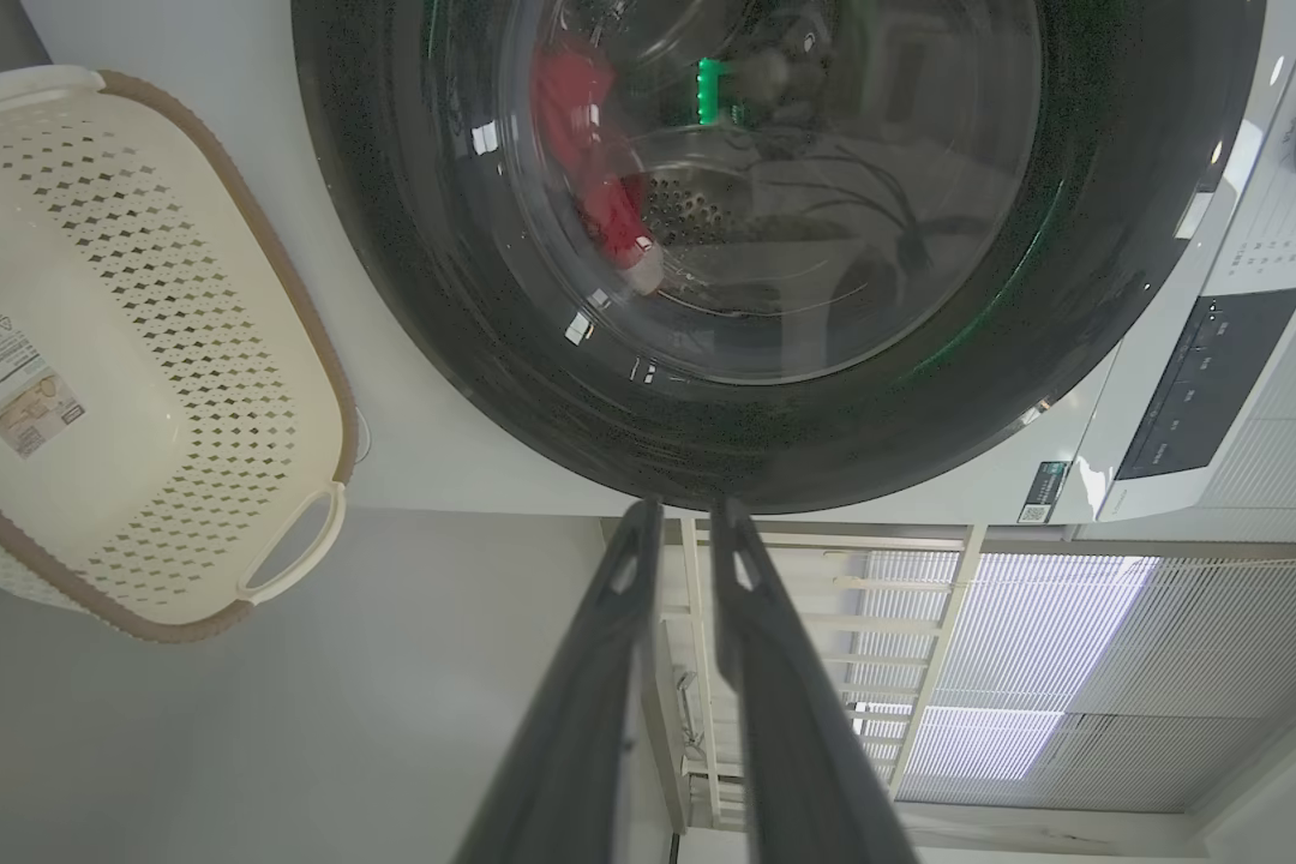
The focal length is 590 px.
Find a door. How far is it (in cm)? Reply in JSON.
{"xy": [421, 301], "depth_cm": 36.5}
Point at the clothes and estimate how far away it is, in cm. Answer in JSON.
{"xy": [589, 157], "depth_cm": 41.0}
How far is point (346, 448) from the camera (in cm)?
45.7
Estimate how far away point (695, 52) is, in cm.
37.5
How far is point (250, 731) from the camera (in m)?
0.505
